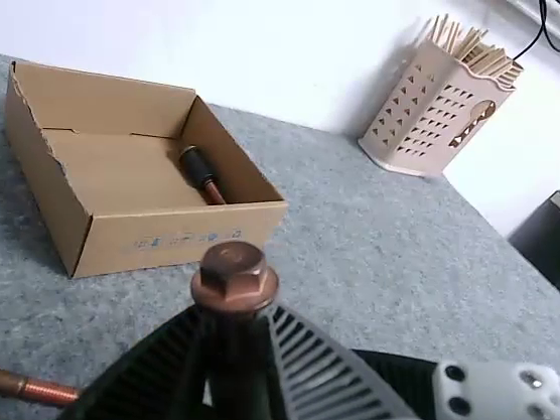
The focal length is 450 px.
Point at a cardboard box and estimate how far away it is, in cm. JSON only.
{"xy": [158, 236], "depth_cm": 27.3}
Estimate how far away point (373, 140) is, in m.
0.63
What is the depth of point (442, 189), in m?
0.68
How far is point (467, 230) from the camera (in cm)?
60.2
